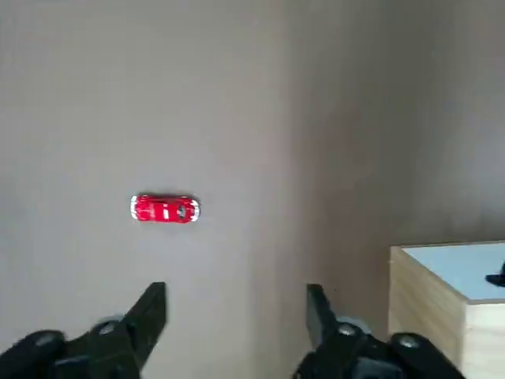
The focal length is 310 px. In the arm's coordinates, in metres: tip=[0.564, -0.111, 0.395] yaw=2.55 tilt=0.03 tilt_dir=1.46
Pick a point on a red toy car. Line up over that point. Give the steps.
Red toy car: pixel (181, 209)
Going straight down, the gripper lands at: (250, 188)
Offset right in the image ≈ -0.119 m
Offset up in the image ≈ -0.034 m
Image right, in the arm's axes = (cos(yaw), sin(yaw)) = (cos(2.55), sin(2.55)) = (-0.830, 0.558)
Image up, in the arm's axes = (-sin(yaw), cos(yaw)) = (-0.558, -0.830)
Move = offset right × image right + offset up × image up = -0.119 × (-0.830, 0.558) + (-0.034) × (-0.558, -0.830) = (0.118, -0.038) m
Goal = tip + move = (0.564, -0.111) + (0.118, -0.038) = (0.682, -0.149) m
Length of the move = √(0.118² + (-0.038)²) = 0.124 m
Lined up before moving (within 0.02 m)? 0.124 ≥ 0.02, so no
